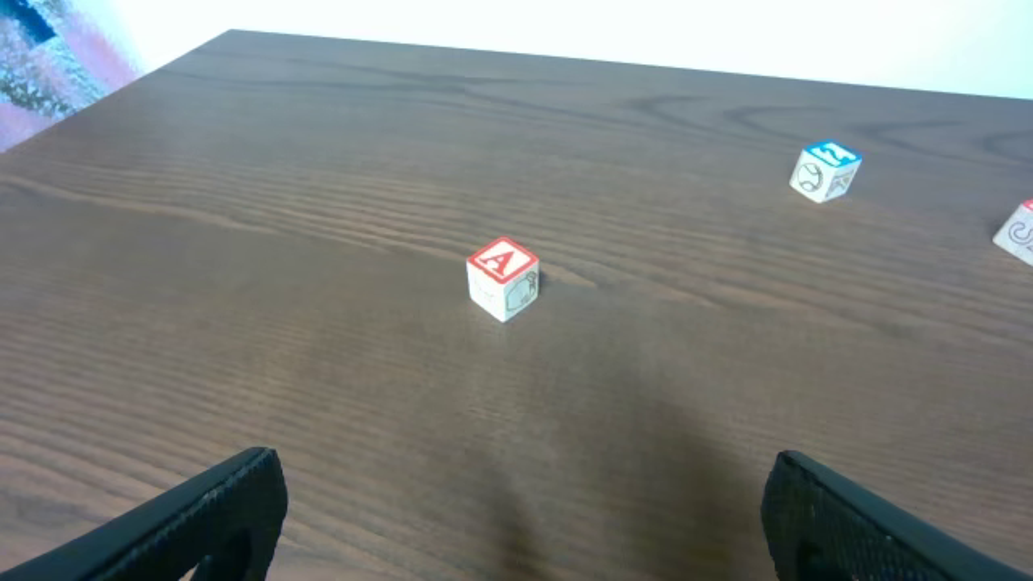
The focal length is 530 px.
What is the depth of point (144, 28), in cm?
68.3
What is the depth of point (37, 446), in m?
0.247
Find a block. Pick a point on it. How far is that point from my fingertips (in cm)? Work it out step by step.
Where the fingertips would meet: pixel (515, 477), depth ≈ 9.5 cm
Block: pixel (504, 263), depth ≈ 28.8 cm
Forward = object depth - fingertip depth = 28.8 - 9.5 = 19.3 cm
Right of the fingertips ≈ -0.8 cm
Down from the fingertips ≈ -4.9 cm
Distance = sqrt(forward^2 + right^2 + down^2) = sqrt(19.3^2 + (-0.8)^2 + (-4.9)^2) = 19.9 cm
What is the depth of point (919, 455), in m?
0.239
